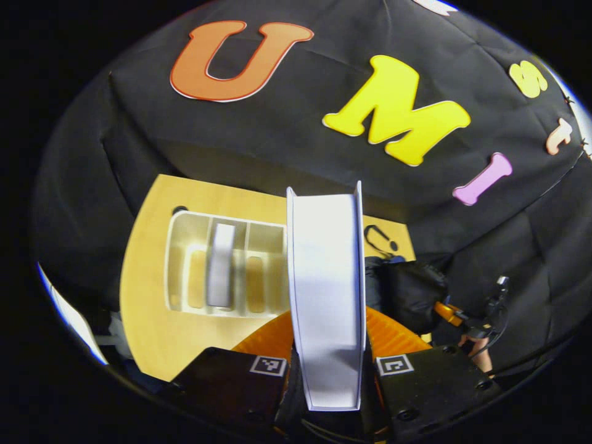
(1) If I drew a straight line from the bookshelf near (186, 272) to the spot at (344, 131), how long would it be?
Solution: 23.0 inches.
(2) Estimate the distance from the camera to the bookshelf near (186, 272).
Solution: 17.7 inches.
(3) What's the depth of the spot at (476, 261) in this frame?
Solution: 25.2 inches.
(4) Now find how far the spot at (245, 199) is from the spot at (312, 185).
Solution: 9.1 inches.
(5) In three-dimensional space, how far apart are the spot at (476, 261) and the spot at (481, 286)?
Solution: 11.9 inches.
(6) Distance, the spot at (325, 316) to the spot at (204, 330)?
Solution: 18.5 inches.
(7) Estimate the camera's range to the spot at (312, 185).
Solution: 25.2 inches.
(8) The spot at (204, 330) is how far from the camera?
Solution: 15.3 inches.
